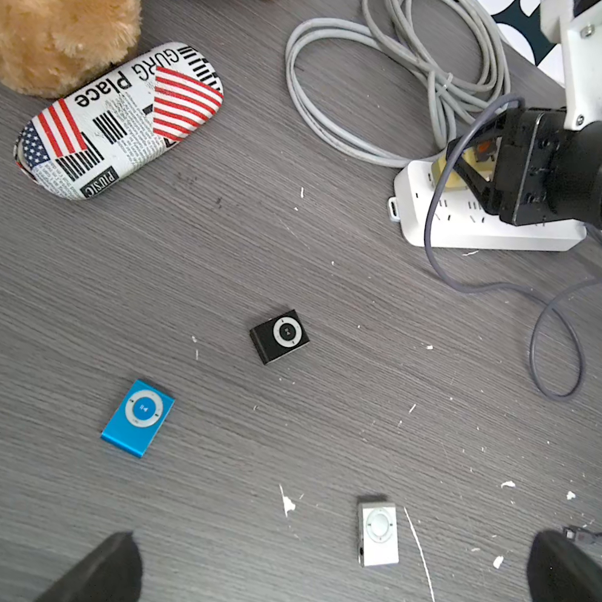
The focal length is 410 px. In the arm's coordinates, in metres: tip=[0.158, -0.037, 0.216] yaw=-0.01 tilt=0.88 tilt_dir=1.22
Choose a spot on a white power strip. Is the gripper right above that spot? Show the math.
White power strip: at (463, 226)
Spot straight below the gripper: (213, 509)
Offset right in the image ≈ 0.205 m
Offset up in the image ≈ 0.229 m
Image right, in the arm's axes = (cos(yaw), sin(yaw)) = (cos(-0.01), sin(-0.01)) = (1.000, -0.010)
Image up, in the arm's axes = (-sin(yaw), cos(yaw)) = (0.010, 1.000)
Move = offset right * image right + offset up * image up = 0.205 * (1.000, -0.010) + 0.229 * (0.010, 1.000) = (0.207, 0.227) m
New position = tip + move = (0.158, -0.037) + (0.207, 0.227) = (0.365, 0.190) m
Length of the move = sqrt(0.207^2 + 0.227^2) = 0.307 m
Lined up (within 0.02 m)? 0.307 >= 0.02, so no
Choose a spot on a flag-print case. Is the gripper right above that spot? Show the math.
Flag-print case: at (103, 131)
Spot straight below the gripper: (213, 509)
Offset right in the image ≈ -0.100 m
Offset up in the image ≈ 0.231 m
Image right, in the arm's axes = (cos(yaw), sin(yaw)) = (cos(-0.01), sin(-0.01)) = (1.000, -0.010)
Image up, in the arm's axes = (-sin(yaw), cos(yaw)) = (0.010, 1.000)
Move = offset right * image right + offset up * image up = -0.100 * (1.000, -0.010) + 0.231 * (0.010, 1.000) = (-0.098, 0.232) m
New position = tip + move = (0.158, -0.037) + (-0.098, 0.232) = (0.060, 0.195) m
Length of the move = sqrt((-0.098)^2 + 0.232^2) = 0.252 m
Lined up (within 0.02 m)? 0.252 >= 0.02, so no
